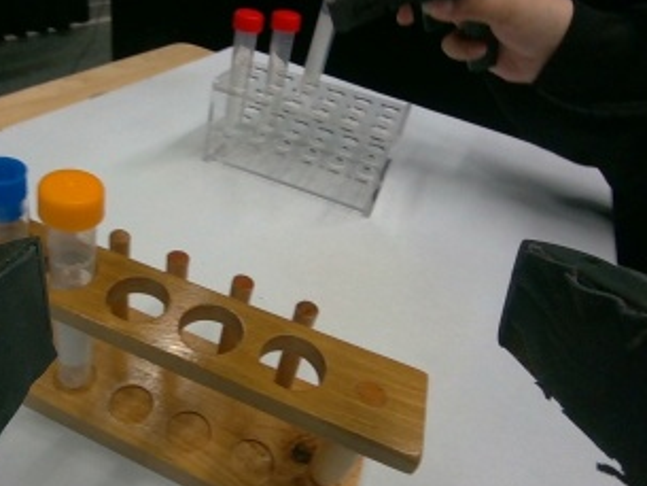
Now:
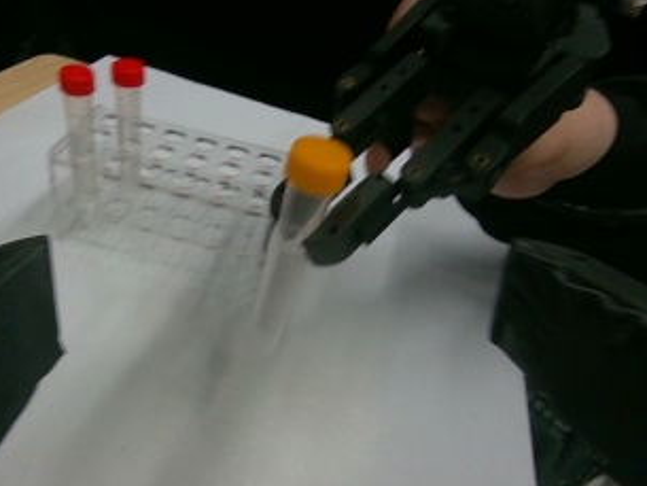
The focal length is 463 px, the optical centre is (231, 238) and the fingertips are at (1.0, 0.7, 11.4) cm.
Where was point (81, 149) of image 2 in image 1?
[238, 82]
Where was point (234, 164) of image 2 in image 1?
[359, 109]
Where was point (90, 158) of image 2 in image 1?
[243, 91]
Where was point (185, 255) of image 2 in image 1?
[313, 177]
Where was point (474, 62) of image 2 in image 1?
out of view
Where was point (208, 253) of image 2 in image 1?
[332, 176]
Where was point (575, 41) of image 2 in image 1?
out of view
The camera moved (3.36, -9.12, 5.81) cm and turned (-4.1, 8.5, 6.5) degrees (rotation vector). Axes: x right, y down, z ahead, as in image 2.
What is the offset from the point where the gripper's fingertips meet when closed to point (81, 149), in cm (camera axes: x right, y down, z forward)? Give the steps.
In image 1: (238, 82)
Lens distortion: small
With the camera's turn undone = (238, 82) rotated by (4.1, -8.5, -6.5) degrees = (148, 46)
Parallax in y = 46 − 149 = -103 px
Pixels from centre = 46 − 238 = -192 px
Depth = (focal length × move down − pixels from centre × move ahead) ÷ parallax = (463 × (-9.12) − (-192) × 5.81) ÷ (-103) = (-4222.56 − (-1115.52)) ÷ (-103) = -3107.04 ÷ (-103) = 30.2 cm
Right of the camera = (x − centre x) × depth ÷ focal length = (81 − 231) × 30.2 ÷ 463 = -9.8 cm
Down from the camera = (y − centre y) × depth ÷ focal length = (149 − 238) × 30.2 ÷ 463 = -5.8 cm
From the fingertips = (right, down, depth) − fingertips = (-9.8, -5.8, 30.2) − (1.0, 0.7, 11.4) = (-10.8, -6.5, 18.8) cm
Between the fingers? no
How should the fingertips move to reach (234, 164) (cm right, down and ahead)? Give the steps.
In image 1: (359, 109)
Lens distortion: small
With the camera's turn undone = (359, 109) rotated by (4.1, -8.5, -6.5) degrees = (273, 67)
Parallax in y = 67 − 164 = -97 px
Pixels from centre = 67 − 238 = -171 px
Depth = (focal length × move down − pixels from centre × move ahead) ÷ parallax = (463 × (-9.12) − (-171) × 5.81) ÷ (-97) = (-4222.56 − (-993.51)) ÷ (-97) = -3229.05 ÷ (-97) = 33.3 cm
Right of the camera = (x − centre x) × depth ÷ focal length = (234 − 231) × 33.3 ÷ 463 = 0.2 cm
Down from the camera = (y − centre y) × depth ÷ focal length = (164 − 238) × 33.3 ÷ 463 = -5.3 cm
From the fingertips = (right, down, depth) − fingertips = (0.2, -5.3, 33.3) − (1.0, 0.7, 11.4) = (-0.8, -6.0, 21.9) cm
Between the fingers? no
